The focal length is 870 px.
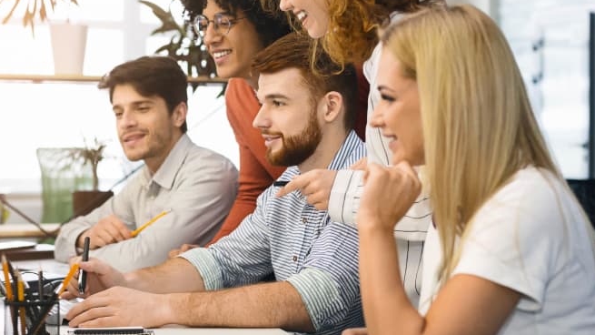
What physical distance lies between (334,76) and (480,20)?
80 centimetres

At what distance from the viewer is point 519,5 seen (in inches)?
263

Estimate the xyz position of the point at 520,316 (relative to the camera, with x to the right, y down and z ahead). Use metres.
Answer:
(0.28, 0.19, 1.11)

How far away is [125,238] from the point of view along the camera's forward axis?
2.54m

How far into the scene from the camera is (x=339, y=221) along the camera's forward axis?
1.61 metres

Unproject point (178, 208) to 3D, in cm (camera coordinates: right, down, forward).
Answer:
(-35, 12, 257)

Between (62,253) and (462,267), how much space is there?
1.93 m

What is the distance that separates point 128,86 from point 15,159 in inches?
105

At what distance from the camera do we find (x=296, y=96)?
77.6 inches

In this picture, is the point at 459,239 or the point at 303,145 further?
the point at 303,145

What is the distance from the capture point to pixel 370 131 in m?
1.70

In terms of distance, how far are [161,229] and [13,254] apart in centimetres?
59

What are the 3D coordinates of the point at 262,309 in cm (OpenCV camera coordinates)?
(-6, 27, 163)

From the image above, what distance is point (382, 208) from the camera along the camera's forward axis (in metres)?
1.18

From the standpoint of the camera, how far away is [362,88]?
80.8 inches

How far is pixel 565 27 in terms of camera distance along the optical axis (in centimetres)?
623

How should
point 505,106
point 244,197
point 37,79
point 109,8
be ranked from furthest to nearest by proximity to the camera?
point 109,8, point 37,79, point 244,197, point 505,106

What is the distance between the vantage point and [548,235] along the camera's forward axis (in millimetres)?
1100

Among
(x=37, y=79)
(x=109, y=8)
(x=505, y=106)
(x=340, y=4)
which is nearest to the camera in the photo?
(x=505, y=106)

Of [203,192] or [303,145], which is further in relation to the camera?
[203,192]

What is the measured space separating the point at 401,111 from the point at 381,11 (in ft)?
2.22

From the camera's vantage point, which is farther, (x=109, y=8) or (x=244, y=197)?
(x=109, y=8)

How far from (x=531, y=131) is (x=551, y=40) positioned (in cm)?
544
